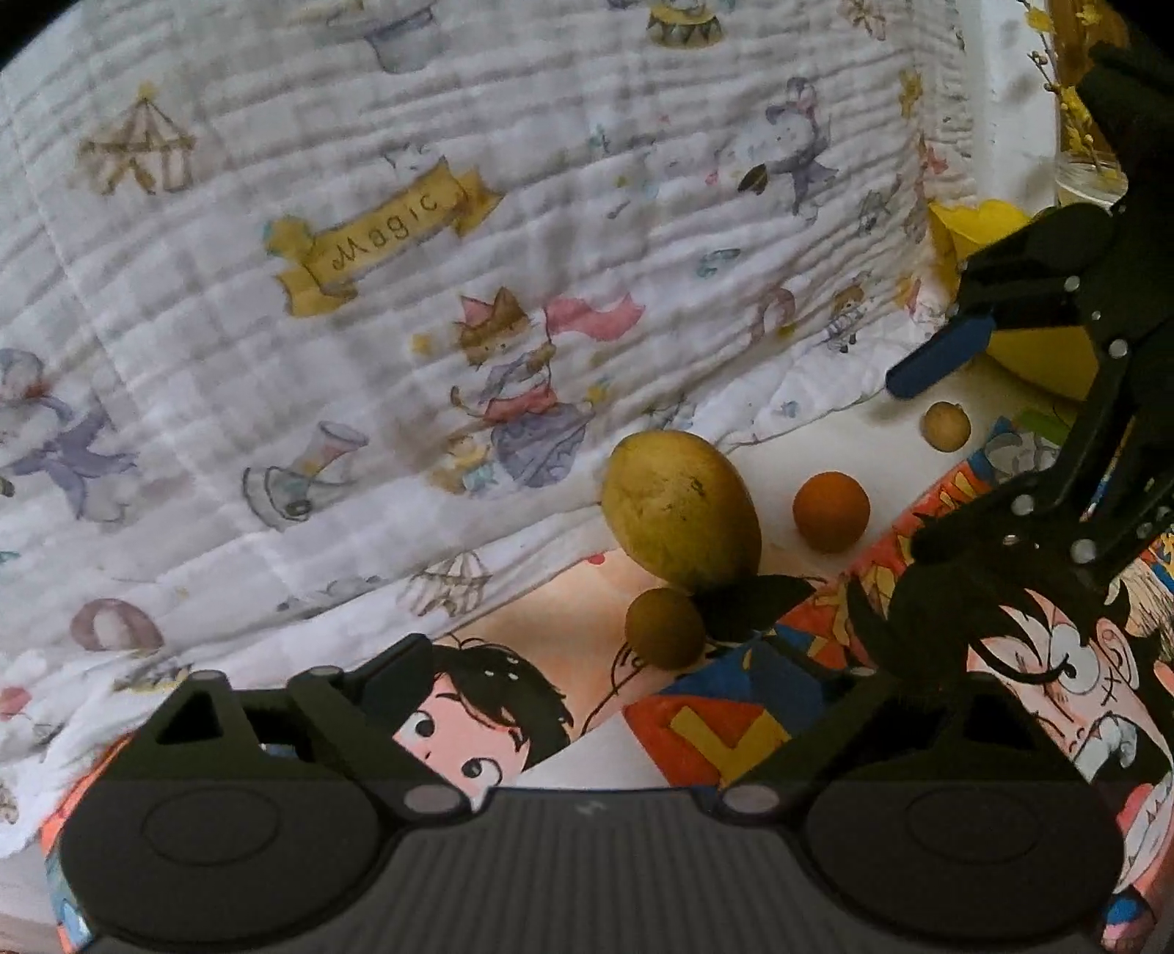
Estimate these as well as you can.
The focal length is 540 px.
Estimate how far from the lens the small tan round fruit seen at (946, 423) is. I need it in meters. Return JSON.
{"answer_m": 0.242}
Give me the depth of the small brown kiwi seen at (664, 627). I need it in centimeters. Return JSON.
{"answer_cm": 18.1}
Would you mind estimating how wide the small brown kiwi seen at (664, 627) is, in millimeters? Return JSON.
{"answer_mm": 27}
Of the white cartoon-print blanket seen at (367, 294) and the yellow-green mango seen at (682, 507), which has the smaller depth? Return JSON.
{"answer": "white cartoon-print blanket"}
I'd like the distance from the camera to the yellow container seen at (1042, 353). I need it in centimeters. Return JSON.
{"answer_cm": 24.2}
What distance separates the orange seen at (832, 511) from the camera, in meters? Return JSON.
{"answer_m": 0.207}
